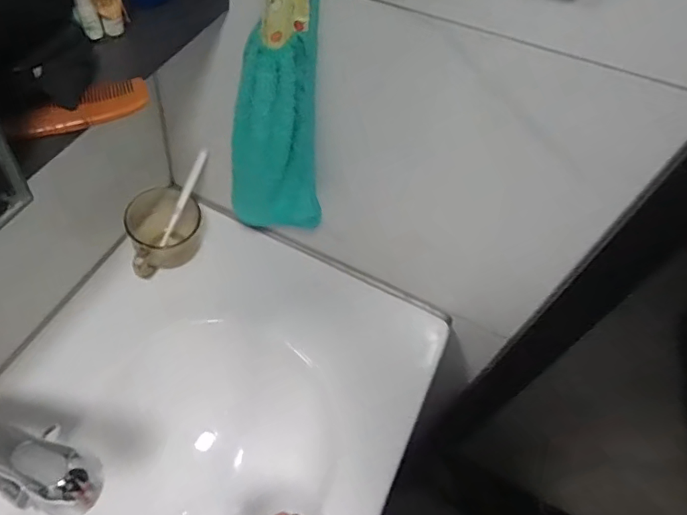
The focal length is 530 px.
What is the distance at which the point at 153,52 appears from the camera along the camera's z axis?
0.46 meters

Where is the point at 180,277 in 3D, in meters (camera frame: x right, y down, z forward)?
(-0.242, 0.030, 0.746)

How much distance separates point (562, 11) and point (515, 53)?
51 millimetres

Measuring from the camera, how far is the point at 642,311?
142.8cm

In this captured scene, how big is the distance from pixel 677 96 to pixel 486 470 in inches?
51.50

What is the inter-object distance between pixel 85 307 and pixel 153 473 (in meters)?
0.25

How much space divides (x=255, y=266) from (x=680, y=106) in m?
0.51

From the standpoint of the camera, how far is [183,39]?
0.48m

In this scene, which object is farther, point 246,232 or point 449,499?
point 449,499

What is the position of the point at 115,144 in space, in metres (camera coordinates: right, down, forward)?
(-0.357, -0.175, 0.761)

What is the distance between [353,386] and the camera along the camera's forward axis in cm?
70.0

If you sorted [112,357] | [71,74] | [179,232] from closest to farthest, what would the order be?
[71,74], [112,357], [179,232]

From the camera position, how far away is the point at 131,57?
44.4 centimetres

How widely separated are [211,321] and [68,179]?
31.1cm

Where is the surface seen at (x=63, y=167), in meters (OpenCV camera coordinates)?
(-0.424, -0.135, 0.726)

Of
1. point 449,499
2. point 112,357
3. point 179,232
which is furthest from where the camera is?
point 449,499

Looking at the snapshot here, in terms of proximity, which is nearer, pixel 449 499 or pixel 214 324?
pixel 214 324

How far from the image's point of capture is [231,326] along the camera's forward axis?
2.382 feet

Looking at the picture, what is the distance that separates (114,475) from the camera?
2.246ft

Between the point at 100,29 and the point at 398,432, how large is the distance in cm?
55.2

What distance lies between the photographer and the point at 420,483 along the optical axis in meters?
1.58

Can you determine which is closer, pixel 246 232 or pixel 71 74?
pixel 71 74

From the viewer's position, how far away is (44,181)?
0.69 meters
